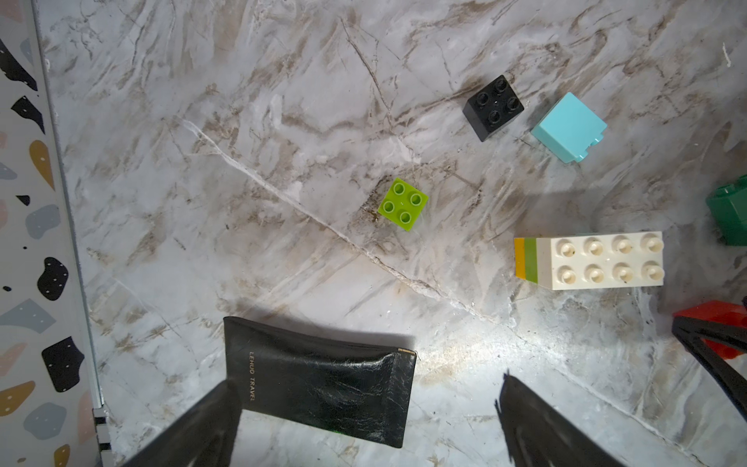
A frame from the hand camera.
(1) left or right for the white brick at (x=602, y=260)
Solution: Right.
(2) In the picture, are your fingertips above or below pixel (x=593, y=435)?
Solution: Above.
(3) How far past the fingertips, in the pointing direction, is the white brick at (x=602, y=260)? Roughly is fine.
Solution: Around 8 centimetres.
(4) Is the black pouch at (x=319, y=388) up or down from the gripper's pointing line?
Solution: Down.
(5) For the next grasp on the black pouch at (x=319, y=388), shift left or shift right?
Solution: Left.
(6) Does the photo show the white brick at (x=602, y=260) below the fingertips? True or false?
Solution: False.
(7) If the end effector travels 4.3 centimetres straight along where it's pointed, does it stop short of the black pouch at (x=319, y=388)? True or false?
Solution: True.
